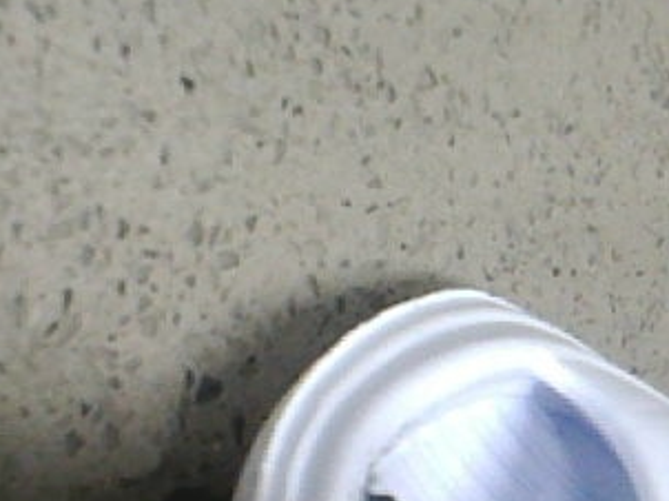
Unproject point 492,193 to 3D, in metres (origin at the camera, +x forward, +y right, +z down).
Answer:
(0.165, 0.024, -0.008)

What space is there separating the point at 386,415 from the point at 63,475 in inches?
1.41

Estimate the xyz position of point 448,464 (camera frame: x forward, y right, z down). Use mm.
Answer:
(140, 15, 27)

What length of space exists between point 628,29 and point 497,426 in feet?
0.270

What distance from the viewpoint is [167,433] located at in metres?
0.123

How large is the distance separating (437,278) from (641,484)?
4.1cm

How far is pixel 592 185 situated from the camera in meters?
0.184

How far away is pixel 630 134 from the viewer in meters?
0.192

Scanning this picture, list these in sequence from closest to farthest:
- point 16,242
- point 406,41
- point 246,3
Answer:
point 16,242 → point 246,3 → point 406,41

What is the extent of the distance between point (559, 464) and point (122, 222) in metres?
0.072

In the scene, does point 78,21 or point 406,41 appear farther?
point 406,41

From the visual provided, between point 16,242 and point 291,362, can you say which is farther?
point 291,362

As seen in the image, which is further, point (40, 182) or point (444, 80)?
point (444, 80)

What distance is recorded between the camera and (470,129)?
0.162m

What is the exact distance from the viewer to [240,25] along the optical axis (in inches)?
5.17

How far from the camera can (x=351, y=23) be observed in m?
0.144

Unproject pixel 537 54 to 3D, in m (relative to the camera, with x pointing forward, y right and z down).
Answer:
(0.173, 0.032, -0.031)

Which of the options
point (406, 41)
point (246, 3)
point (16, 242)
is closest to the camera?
point (16, 242)

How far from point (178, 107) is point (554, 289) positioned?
78 mm

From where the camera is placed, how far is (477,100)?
0.163 m

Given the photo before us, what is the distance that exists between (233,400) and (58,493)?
0.082 feet

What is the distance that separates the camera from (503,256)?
168 millimetres

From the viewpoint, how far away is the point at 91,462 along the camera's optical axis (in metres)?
0.117
